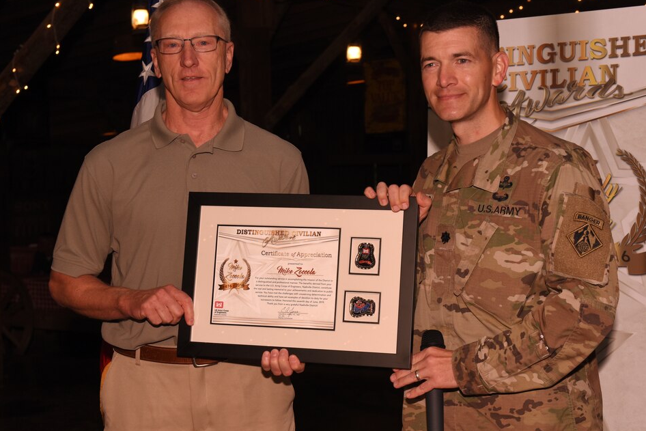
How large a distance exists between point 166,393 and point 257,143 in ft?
2.40

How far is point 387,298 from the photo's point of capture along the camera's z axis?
6.71 ft

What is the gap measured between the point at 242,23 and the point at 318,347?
5989mm

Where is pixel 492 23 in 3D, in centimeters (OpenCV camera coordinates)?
(44, -49, 216)

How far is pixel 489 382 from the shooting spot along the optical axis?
200cm

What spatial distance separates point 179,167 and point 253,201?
0.28 meters

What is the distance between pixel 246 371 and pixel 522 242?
32.1 inches

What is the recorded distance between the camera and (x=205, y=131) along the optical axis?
92.3 inches

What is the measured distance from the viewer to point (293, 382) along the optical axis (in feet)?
23.4

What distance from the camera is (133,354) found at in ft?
7.41

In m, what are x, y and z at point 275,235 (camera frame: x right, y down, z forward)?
(-0.12, 0.05, 2.14)

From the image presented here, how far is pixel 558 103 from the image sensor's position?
3.17 meters

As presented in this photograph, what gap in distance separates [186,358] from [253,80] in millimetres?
5568

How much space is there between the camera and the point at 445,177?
227cm

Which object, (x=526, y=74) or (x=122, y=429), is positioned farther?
(x=526, y=74)

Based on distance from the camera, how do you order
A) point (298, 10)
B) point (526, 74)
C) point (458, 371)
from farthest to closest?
1. point (298, 10)
2. point (526, 74)
3. point (458, 371)

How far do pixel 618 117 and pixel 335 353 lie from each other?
5.39ft

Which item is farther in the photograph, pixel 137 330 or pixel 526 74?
pixel 526 74

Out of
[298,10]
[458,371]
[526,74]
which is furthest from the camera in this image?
[298,10]

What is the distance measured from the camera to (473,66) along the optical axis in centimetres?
212

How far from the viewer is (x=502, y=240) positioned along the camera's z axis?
2.07m

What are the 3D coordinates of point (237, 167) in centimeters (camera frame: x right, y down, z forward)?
(-24, -14, 232)

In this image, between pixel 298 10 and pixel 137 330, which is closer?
pixel 137 330
